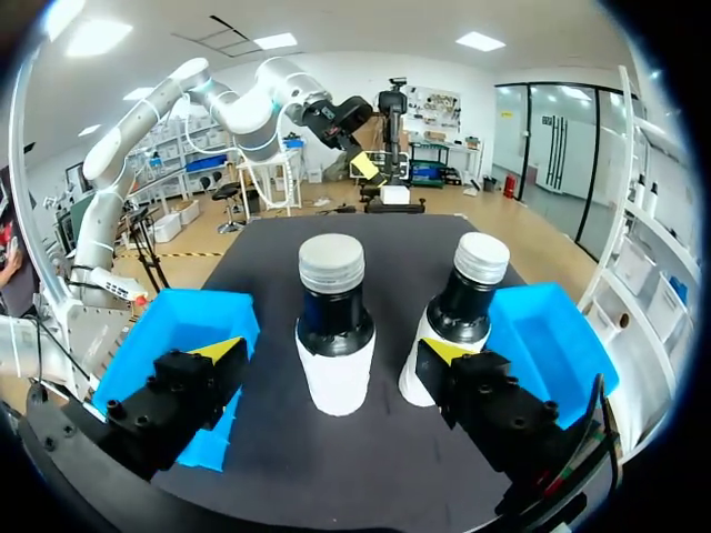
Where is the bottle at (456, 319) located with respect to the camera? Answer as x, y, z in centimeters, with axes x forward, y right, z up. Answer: [15.7, 8.5, -4.4]
